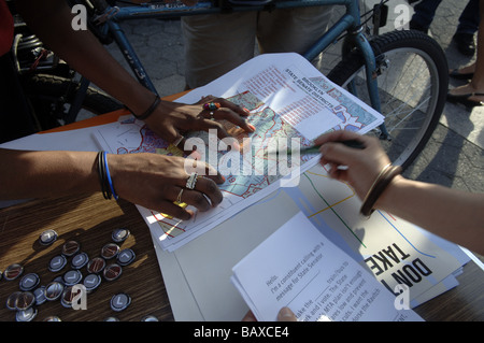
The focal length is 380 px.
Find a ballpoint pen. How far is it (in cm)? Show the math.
Pixel: (317, 147)
Opposite edges: (269, 153), (361, 143)
Apparent size = √((361 − 269)² + (153 − 143)²) = 93 px
Physical size ≈ 13.3 cm
Distance from the camera = focal length × physical size / apparent size = 380 × 13.3 / 93 = 54.3 cm
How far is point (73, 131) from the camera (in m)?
0.59
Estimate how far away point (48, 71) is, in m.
0.78
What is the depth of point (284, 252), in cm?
44.5
